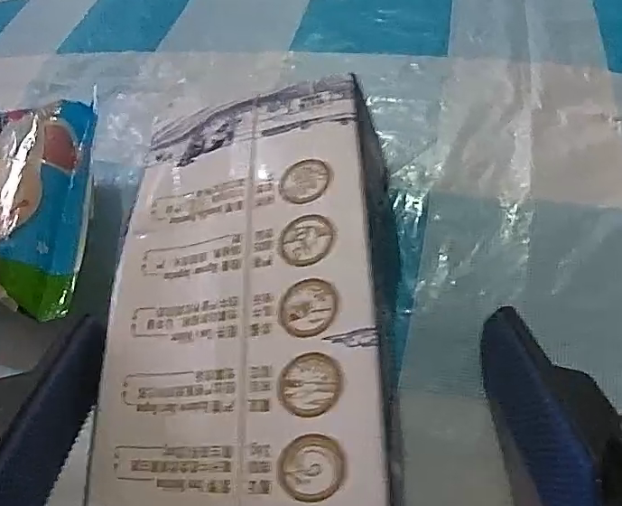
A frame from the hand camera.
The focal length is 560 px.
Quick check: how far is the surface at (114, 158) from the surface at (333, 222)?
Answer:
approximately 10.3 centimeters
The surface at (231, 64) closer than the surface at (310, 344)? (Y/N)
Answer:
N
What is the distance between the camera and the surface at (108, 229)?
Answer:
approximately 16.1 centimeters
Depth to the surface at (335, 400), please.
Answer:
approximately 8.7 centimeters
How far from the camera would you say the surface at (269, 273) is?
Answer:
approximately 10.4 centimeters
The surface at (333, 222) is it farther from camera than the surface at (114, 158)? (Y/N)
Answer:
N
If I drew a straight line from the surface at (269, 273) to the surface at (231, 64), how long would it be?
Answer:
approximately 11.5 centimeters
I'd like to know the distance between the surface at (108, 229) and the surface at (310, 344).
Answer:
approximately 9.3 centimeters
